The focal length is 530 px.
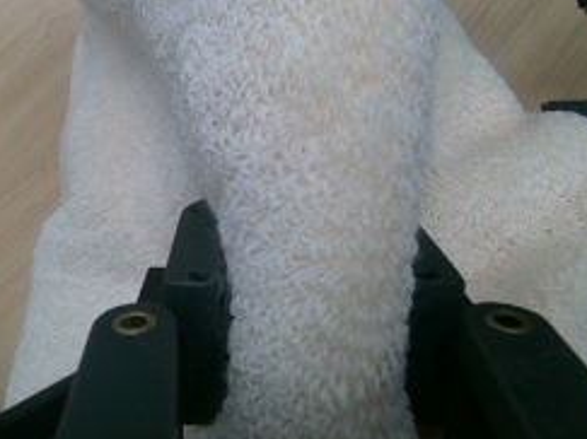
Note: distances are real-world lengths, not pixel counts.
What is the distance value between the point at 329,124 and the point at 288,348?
32 millimetres

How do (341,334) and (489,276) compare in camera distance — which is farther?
(489,276)

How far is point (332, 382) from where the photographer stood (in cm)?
7.2

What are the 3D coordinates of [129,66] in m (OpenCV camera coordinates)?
(-0.040, -0.037, 0.122)

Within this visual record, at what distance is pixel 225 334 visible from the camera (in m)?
0.08

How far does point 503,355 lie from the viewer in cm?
6.9

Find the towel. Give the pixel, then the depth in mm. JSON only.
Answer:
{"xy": [317, 162], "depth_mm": 74}

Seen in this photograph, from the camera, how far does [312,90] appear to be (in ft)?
0.24

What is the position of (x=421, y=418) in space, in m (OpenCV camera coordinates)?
(0.019, 0.030, 0.082)

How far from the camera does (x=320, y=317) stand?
7.3 centimetres

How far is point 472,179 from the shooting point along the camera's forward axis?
116 mm

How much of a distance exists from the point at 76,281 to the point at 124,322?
0.04m

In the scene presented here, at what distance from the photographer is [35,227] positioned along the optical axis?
26.8 centimetres

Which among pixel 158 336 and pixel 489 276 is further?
pixel 489 276

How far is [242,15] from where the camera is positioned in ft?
0.26

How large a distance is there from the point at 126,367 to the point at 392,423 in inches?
1.49

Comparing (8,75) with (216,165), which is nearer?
(216,165)
